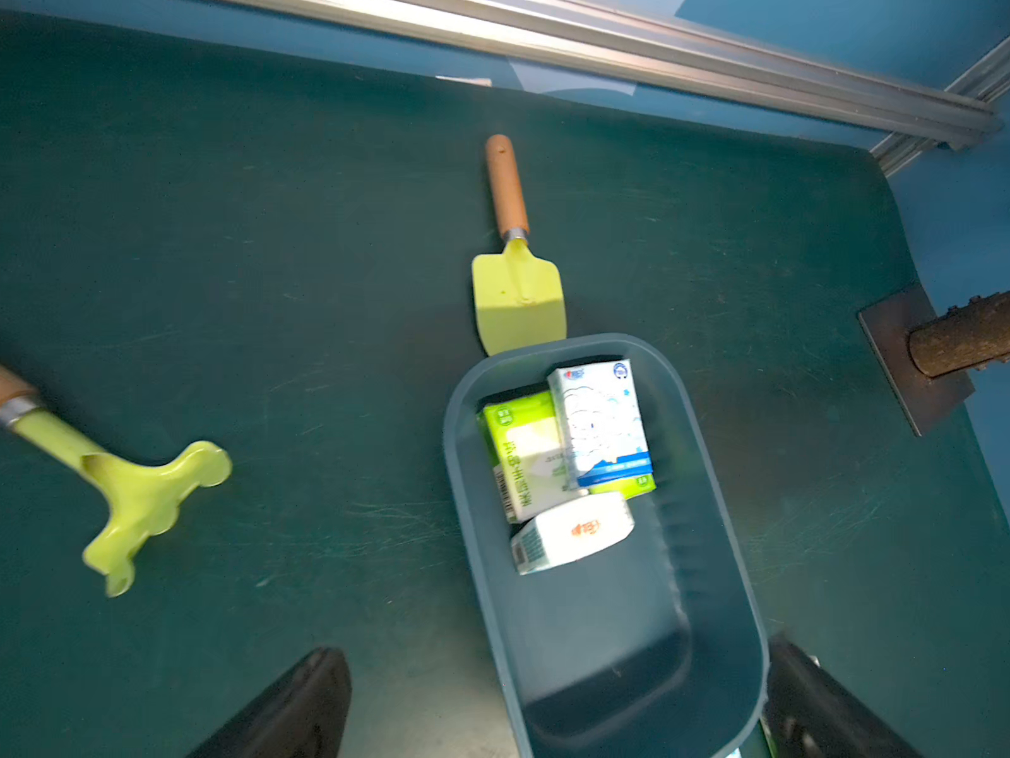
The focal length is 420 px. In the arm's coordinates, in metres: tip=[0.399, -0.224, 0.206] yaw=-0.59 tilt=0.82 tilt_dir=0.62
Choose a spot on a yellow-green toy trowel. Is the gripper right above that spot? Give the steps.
Yellow-green toy trowel: pixel (517, 295)
Going straight down, the gripper lands at: (451, 577)
Error right in the image ≈ 0.034 m
Error up in the image ≈ 0.181 m
Image right, in the arm's axes = (cos(yaw), sin(yaw)) = (cos(-0.59), sin(-0.59)) = (0.831, -0.556)
Image up, in the arm's axes = (-sin(yaw), cos(yaw)) = (0.556, 0.831)
Move = error right × image right + error up × image up = 0.034 × (0.831, -0.556) + 0.181 × (0.556, 0.831) = (0.129, 0.132) m
Goal = tip + move = (0.399, -0.224) + (0.129, 0.132) = (0.528, -0.092) m
Length of the move = √(0.129² + 0.132²) = 0.185 m
Lined up (within 0.02 m)? 0.185 ≥ 0.02, so no
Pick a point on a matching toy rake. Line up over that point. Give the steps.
Matching toy rake: pixel (137, 486)
Going straight down, the gripper lands at: (451, 577)
Error right in the image ≈ -0.160 m
Error up in the image ≈ 0.047 m
Image right, in the arm's axes = (cos(yaw), sin(yaw)) = (cos(-0.59), sin(-0.59)) = (0.831, -0.556)
Image up, in the arm's axes = (-sin(yaw), cos(yaw)) = (0.556, 0.831)
Move = error right × image right + error up × image up = -0.160 × (0.831, -0.556) + 0.047 × (0.556, 0.831) = (-0.107, 0.128) m
Goal = tip + move = (0.399, -0.224) + (-0.107, 0.128) = (0.292, -0.096) m
Length of the move = √((-0.107)² + 0.128²) = 0.167 m
Lined up to begin with (within 0.02 m)? 0.167 ≥ 0.02, so no
